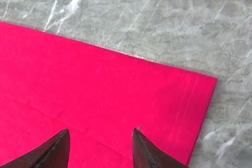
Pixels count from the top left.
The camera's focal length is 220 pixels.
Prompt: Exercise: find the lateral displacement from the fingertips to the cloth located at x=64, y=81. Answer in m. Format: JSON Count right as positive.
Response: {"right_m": -0.046}

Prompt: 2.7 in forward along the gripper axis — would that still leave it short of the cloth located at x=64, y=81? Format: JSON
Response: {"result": true}

